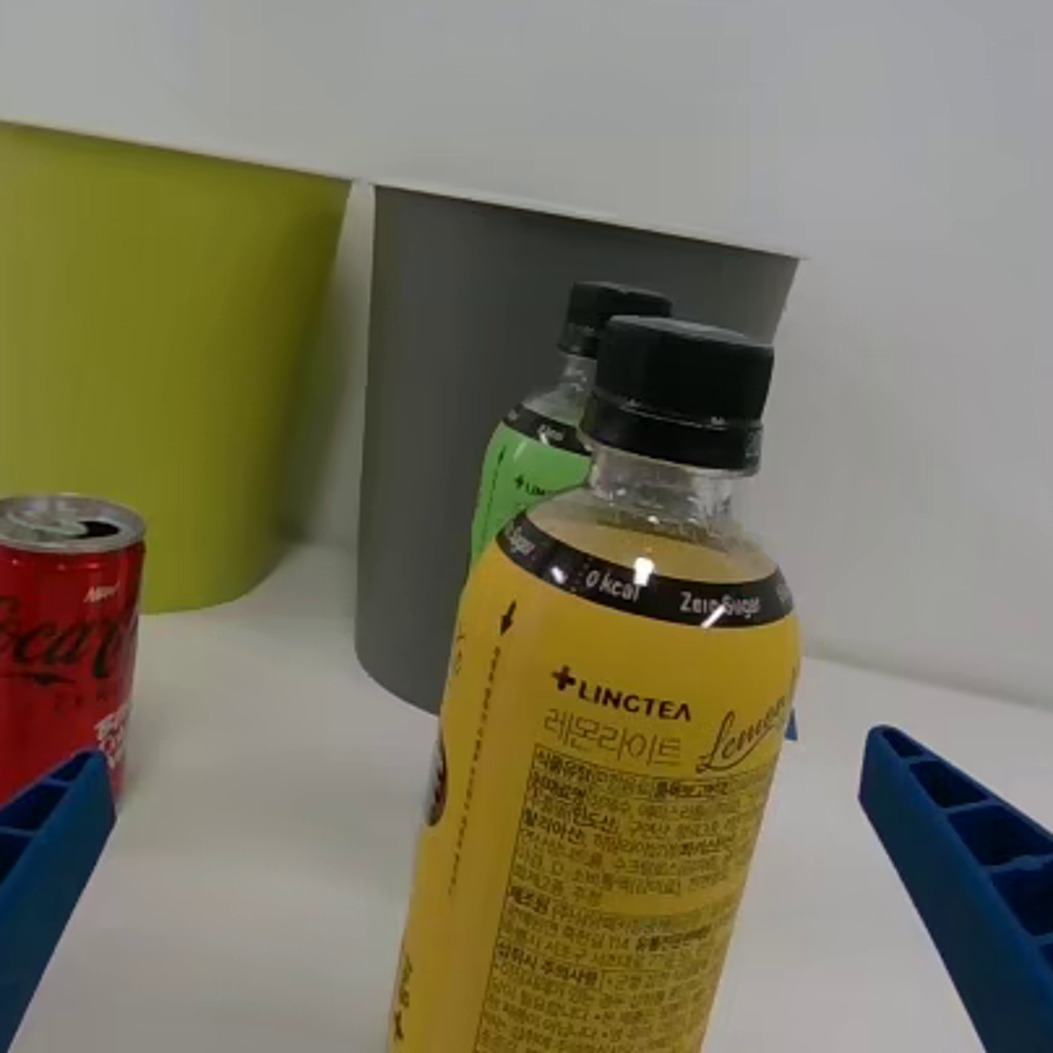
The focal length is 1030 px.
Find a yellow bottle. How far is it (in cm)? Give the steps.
Pixel: (600, 861)
Edges: (432, 795), (753, 848)
Apparent size = √((753 − 432)² + (848 − 795)²) = 325 px
True size ≈ 5.8 cm
Distance from the camera = focal length × true size / apparent size = 1030 × 5.8 / 325 = 18.4 cm
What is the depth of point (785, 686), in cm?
17.3
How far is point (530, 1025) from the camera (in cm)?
17.7
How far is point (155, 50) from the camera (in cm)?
59.0
